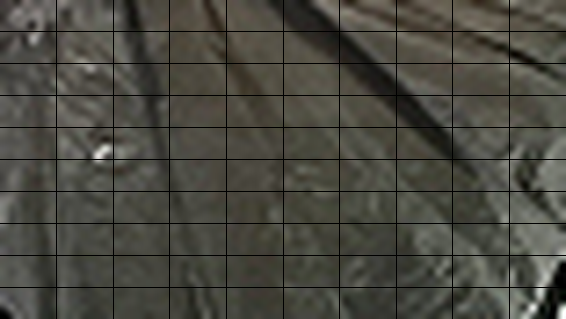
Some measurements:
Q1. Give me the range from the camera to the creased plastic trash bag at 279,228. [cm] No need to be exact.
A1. Approximately 17cm.

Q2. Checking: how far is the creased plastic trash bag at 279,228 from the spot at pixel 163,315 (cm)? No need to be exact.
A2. Approximately 5cm.

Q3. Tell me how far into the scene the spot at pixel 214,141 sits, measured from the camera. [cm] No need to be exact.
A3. Approximately 15cm.

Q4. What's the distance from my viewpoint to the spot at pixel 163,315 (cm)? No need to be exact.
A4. Approximately 18cm.

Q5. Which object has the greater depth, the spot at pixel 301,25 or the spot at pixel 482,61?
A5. The spot at pixel 482,61.

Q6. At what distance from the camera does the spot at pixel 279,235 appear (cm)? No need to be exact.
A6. Approximately 17cm.

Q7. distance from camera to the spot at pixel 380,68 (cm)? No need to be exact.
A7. Approximately 16cm.

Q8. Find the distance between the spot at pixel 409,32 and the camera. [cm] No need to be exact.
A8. Approximately 17cm.

